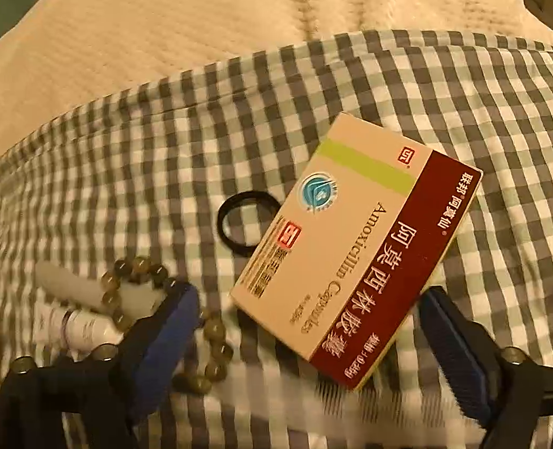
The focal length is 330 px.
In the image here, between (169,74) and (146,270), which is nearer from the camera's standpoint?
(146,270)

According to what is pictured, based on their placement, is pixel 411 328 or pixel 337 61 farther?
pixel 337 61

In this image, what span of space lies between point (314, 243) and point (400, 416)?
3.49 inches

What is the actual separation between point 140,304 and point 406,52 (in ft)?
0.659

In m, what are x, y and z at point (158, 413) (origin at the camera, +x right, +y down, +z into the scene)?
(-0.067, 0.105, 0.150)

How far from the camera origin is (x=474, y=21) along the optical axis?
177mm

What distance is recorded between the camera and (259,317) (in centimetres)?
13.5

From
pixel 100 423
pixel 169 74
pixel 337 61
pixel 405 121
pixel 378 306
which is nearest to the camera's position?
pixel 100 423

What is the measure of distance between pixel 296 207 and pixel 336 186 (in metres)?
0.020

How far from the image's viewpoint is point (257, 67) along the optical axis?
18.9 centimetres

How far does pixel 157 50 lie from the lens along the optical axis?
0.226 metres

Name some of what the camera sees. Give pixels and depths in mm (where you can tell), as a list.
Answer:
- Amoxicillin box [359, 246]: 121 mm
- bracelet [214, 330]
- clear comb [364, 404]

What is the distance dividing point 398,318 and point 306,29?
20.2 cm

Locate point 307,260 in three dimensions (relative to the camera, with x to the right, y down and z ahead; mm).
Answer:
(12, 15, 130)

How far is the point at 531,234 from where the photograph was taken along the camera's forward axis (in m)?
0.122

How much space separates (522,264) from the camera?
0.395 ft

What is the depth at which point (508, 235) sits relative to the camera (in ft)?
0.414

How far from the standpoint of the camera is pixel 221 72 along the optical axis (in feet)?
0.647
